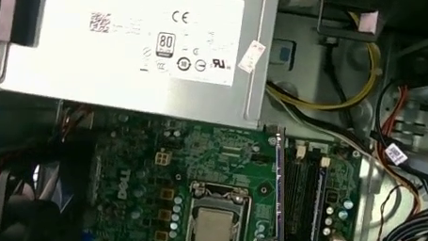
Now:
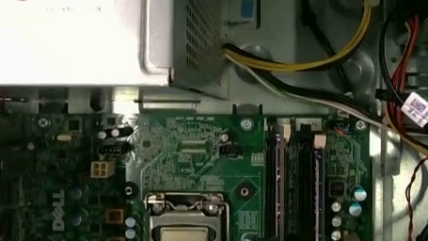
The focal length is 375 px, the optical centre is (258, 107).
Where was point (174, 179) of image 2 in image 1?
[213, 173]
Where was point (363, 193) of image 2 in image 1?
[350, 204]
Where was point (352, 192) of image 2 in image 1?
[342, 202]
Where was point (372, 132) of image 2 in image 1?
[363, 159]
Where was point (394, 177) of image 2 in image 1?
[375, 195]
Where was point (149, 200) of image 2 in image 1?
[193, 186]
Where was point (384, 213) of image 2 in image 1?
[364, 220]
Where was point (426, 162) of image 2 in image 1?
[400, 187]
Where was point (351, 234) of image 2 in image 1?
[337, 232]
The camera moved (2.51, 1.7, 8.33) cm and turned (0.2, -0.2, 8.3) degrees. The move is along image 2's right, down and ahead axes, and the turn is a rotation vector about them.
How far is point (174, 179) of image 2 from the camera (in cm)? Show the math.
Same point in image 1: (213, 173)
Lens distortion: small
Corrected for the turn = (213, 173) rotated by (-0.2, 0.2, -8.3) degrees = (224, 180)
Disparity in x = 224 - 174 = 50 px
Pixels from centre = 224 - 258 = -34 px
Depth = (focal length * move right - pixels from centre * move ahead) / disparity = (375 * 2.51 - (-34) * 8.33) / 50 = (941.25 - (-283.22)) / 50 = 1224.47 / 50 = 24.5 cm
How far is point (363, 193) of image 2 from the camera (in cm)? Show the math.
Same point in image 1: (350, 204)
Lens distortion: small
Corrected for the turn = (350, 204) rotated by (-0.2, 0.2, -8.3) degrees = (365, 191)
Disparity in x = 365 - 363 = 2 px, too small to triangulate
Depth ~ 23.0 cm
